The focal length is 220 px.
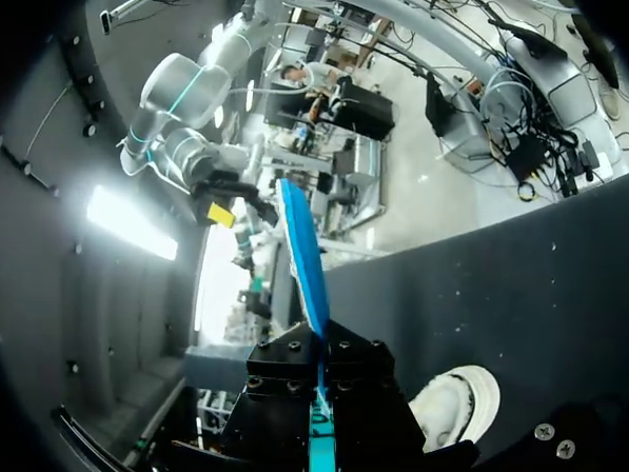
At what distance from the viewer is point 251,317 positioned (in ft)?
15.956

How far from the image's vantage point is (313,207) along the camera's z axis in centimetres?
329.1

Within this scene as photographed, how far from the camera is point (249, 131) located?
5219mm

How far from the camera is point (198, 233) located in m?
4.647

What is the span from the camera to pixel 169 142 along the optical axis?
412mm

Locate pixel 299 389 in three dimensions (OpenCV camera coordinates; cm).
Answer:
(-0.6, 5.4, 6.5)

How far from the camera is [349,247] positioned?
1507mm

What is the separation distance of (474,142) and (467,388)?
89.9 cm

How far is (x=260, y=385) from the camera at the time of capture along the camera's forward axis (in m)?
0.067

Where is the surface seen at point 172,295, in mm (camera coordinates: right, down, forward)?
(-3264, 1323, 4209)

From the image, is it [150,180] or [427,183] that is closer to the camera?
[427,183]

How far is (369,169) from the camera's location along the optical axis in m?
1.895

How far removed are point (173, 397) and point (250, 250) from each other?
4.163m

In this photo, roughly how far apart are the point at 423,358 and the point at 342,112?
2.055 meters

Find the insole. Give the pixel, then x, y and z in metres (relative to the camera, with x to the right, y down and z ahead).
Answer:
(303,254), at (-0.004, 0.008, 0.095)

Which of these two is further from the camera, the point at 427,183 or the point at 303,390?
the point at 427,183

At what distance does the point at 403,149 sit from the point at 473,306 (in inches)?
70.90

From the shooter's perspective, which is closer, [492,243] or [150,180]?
[492,243]
